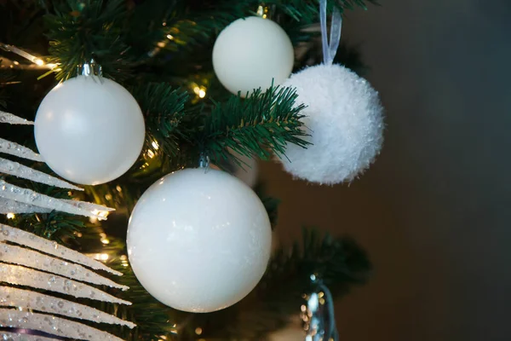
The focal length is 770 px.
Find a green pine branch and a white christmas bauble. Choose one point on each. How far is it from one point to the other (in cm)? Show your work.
Green pine branch: pixel (255, 124), depth ≈ 44.1 cm
White christmas bauble: pixel (198, 239), depth ≈ 42.0 cm
Gap in the image plane ≈ 7.1 cm
Depth gap = 44.1 − 42.0 = 2.1 cm
Straight-line distance = √(gap in the image plane² + depth gap²) = √(7.1² + 2.1²) = 7.4 cm
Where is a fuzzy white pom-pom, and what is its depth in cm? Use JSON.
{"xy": [335, 124], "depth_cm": 44.9}
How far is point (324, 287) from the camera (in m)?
0.589
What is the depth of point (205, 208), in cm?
42.4
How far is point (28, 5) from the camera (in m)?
0.530
